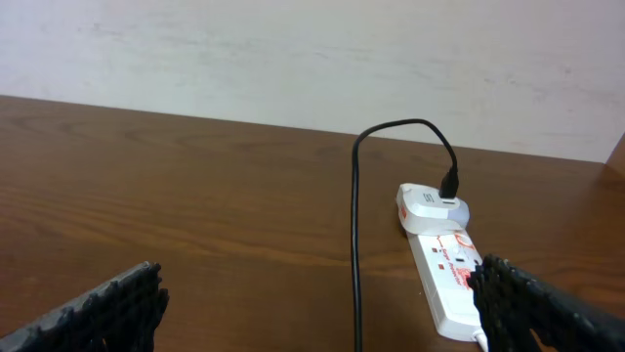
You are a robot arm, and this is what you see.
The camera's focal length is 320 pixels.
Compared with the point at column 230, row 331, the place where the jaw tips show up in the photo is higher.
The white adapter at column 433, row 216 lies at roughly 33.3cm from the camera.
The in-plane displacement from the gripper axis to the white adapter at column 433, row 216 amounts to 12.8cm right and 10.7cm down.
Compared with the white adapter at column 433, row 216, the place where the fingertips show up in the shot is lower.
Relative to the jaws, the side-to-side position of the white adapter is 12.8cm right.
